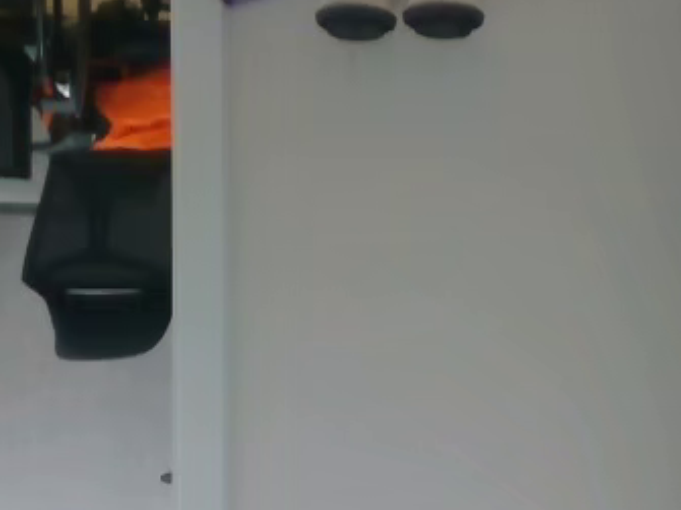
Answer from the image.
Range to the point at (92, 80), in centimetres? 362.7 cm
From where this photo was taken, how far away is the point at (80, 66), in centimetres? 359.9 cm
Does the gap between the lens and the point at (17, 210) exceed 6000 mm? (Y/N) N
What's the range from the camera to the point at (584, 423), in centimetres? 150.5 cm
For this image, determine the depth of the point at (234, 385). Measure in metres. 1.602 m
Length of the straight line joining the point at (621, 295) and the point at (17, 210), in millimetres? 3480 mm
